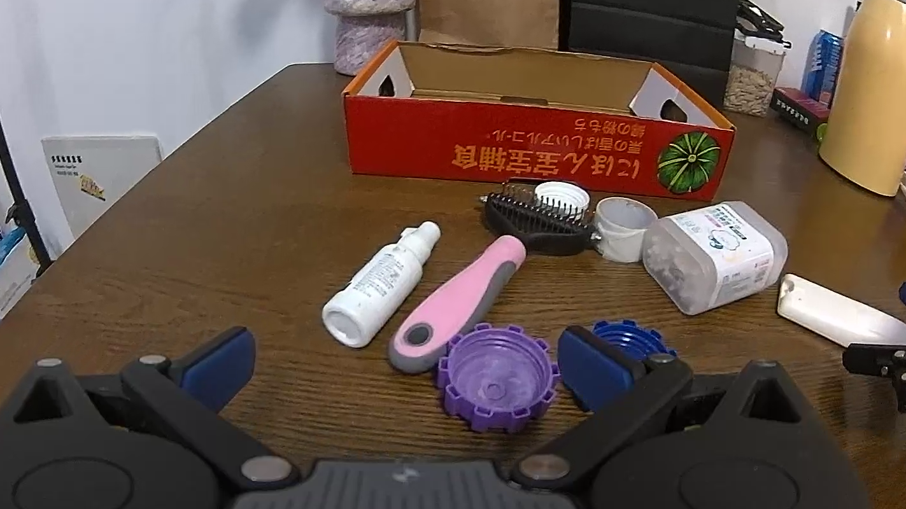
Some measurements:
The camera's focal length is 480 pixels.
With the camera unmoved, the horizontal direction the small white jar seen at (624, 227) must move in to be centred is left.
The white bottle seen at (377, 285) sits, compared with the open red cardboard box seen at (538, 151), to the left in the photo.
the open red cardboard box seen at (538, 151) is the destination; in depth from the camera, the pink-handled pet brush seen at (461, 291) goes farther
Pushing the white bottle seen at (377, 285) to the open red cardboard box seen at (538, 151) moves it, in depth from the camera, farther
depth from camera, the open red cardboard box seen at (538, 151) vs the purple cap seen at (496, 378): farther
